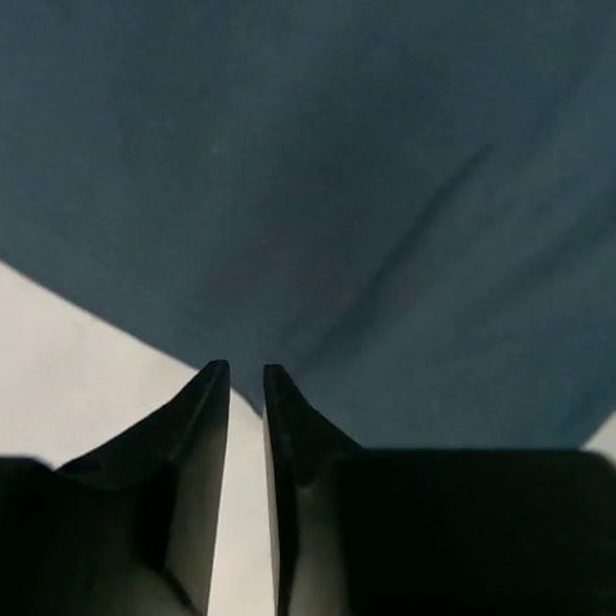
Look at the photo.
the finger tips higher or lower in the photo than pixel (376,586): higher
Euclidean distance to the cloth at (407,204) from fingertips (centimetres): 13.2
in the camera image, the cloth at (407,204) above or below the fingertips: above
